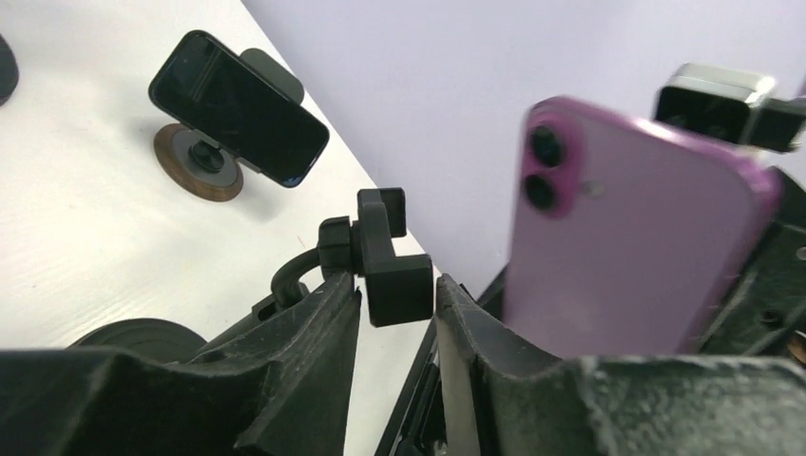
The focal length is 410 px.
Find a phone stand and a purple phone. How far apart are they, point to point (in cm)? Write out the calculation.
Phone stand: at (202, 168), depth ~ 40.5 cm
Purple phone: at (644, 209), depth ~ 11.7 cm
Difference across the image ~ 27.7 cm
Depth difference = 40.5 - 11.7 = 28.8 cm
Straight-line distance = sqrt(difference across the image**2 + depth difference**2) = sqrt(27.7**2 + 28.8**2) = 40.0 cm
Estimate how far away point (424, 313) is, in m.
0.141
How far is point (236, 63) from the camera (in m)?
0.351
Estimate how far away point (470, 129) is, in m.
0.739
